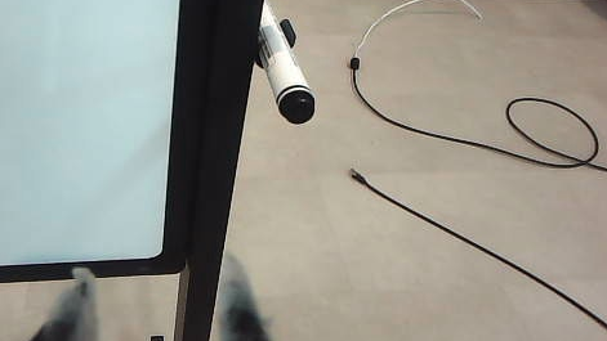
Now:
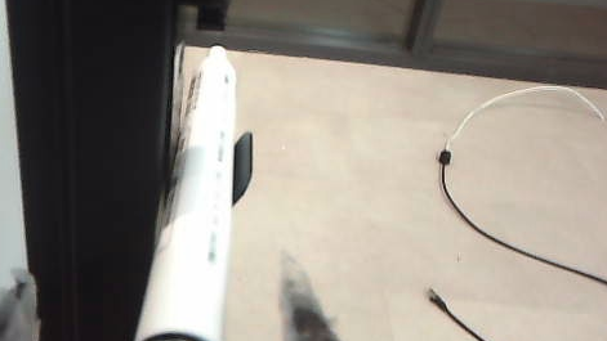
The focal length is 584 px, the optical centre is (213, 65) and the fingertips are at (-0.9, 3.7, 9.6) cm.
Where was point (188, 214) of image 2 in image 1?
[280, 50]
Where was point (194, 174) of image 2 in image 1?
[274, 35]
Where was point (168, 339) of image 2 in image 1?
[296, 86]
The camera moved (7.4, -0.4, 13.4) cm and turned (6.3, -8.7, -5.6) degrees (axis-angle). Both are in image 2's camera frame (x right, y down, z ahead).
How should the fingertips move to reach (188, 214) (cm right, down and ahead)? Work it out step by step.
Same point in image 1: (280, 50)
Lens distortion: small
Corrected for the turn = (280, 50) rotated by (-6.3, 8.7, 5.6) degrees = (371, 126)
Disparity in x = 371 - 188 = 183 px
Pixels from centre = 371 - 213 = 158 px
Depth = (focal length * move right - pixels from centre * move ahead) / disparity = (584 * 7.4 - 158 * 13.4) / 183 = (4321.6 - 2117.2) / 183 = 2204.4 / 183 = 12.0 cm
Right of the camera = (x - centre x) * depth / focal length = (188 - 213) * 12.0 / 584 = -0.5 cm
Down from the camera = (y - centre y) * depth / focal length = (214 - 65) * 12.0 / 584 = 3.1 cm
Offset = (right, down, depth) - fingertips = (-0.5, 3.1, 12.0) - (-0.9, 3.7, 9.6) = (0.4, -0.6, 2.4) cm
Would the fingertips close on that exact spot? no
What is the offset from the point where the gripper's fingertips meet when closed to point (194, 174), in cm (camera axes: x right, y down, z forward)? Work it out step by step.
Same point in image 1: (274, 35)
Lens distortion: small
Corrected for the turn = (274, 35) rotated by (-6.3, 8.7, 5.6) degrees = (365, 110)
Disparity in x = 365 - 194 = 171 px
Pixels from centre = 365 - 213 = 152 px
Depth = (focal length * move right - pixels from centre * move ahead) / disparity = (584 * 7.4 - 152 * 13.4) / 171 = (4321.6 - 2036.8) / 171 = 2284.8 / 171 = 13.4 cm
Right of the camera = (x - centre x) * depth / focal length = (194 - 213) * 13.4 / 584 = -0.4 cm
Down from the camera = (y - centre y) * depth / focal length = (174 - 65) * 13.4 / 584 = 2.5 cm
Offset = (right, down, depth) - fingertips = (-0.4, 2.5, 13.4) - (-0.9, 3.7, 9.6) = (0.5, -1.2, 3.8) cm
Would the fingertips close on that exact spot? no
